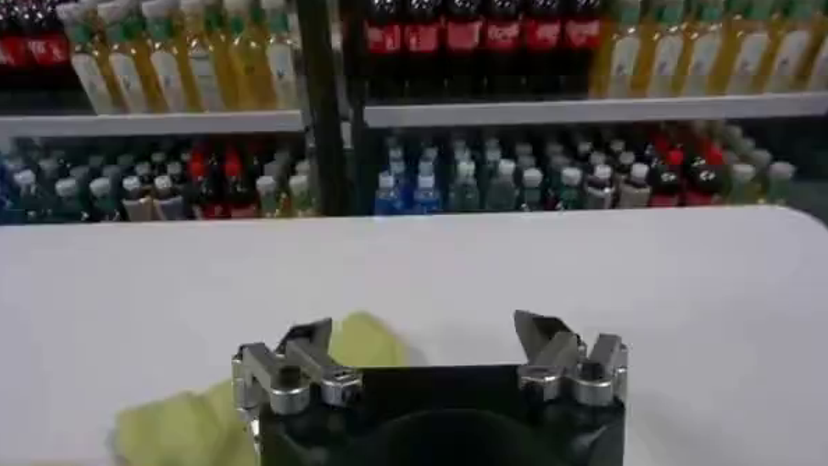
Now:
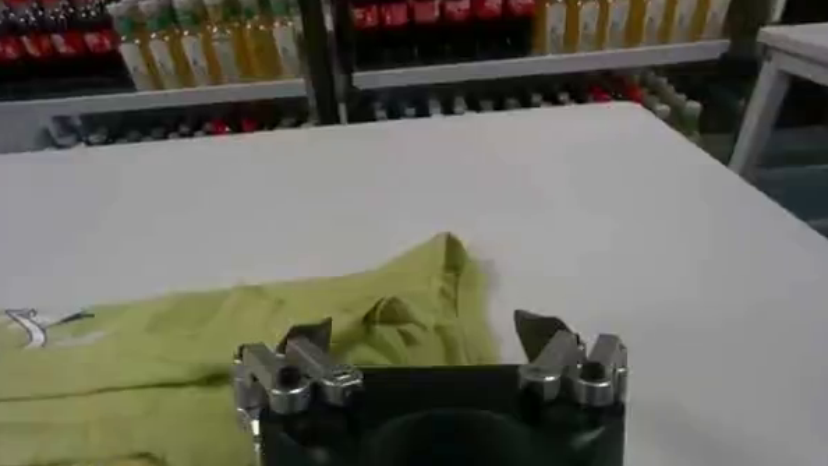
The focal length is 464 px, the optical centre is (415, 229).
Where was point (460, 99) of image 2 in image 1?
[494, 142]
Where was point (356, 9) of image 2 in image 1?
[373, 28]
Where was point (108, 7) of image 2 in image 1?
[58, 9]
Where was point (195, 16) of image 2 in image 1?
[170, 25]
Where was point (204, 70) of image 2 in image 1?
[178, 93]
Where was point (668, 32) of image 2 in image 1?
[765, 79]
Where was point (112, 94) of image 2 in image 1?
[65, 115]
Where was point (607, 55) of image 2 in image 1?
[684, 103]
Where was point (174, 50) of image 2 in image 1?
[142, 67]
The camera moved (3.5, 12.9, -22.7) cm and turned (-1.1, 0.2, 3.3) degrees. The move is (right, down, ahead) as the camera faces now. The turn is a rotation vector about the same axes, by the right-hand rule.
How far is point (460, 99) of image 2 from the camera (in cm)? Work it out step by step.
Same point in image 1: (494, 142)
Lens distortion: small
Corrected for the turn = (494, 142) rotated by (1.1, -0.2, -3.3) degrees = (487, 128)
Shift in y = 128 − 99 = 29 px
Pixels from centre = 128 − 229 = -101 px
Depth = (focal length × move down − pixels from centre × move ahead) ÷ shift = (464 × 12.9 − (-101) × (-22.7)) ÷ 29 = (5985.6 − 2292.7) ÷ 29 = 3692.9 ÷ 29 = 127.3 cm
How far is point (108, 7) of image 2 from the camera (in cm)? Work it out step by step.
Same point in image 1: (58, 9)
Lens distortion: small
Corrected for the turn = (58, 9) rotated by (1.1, -0.2, -3.3) degrees = (40, 19)
Shift in x = 40 − 108 = -68 px
Pixels from centre = 40 − 415 = -375 px
Depth = (focal length × move right − pixels from centre × move ahead) ÷ shift = (464 × 3.5 − (-375) × (-22.7)) ÷ (-68) = (1624 − 8512.5) ÷ (-68) = -6888.5 ÷ (-68) = 101.3 cm
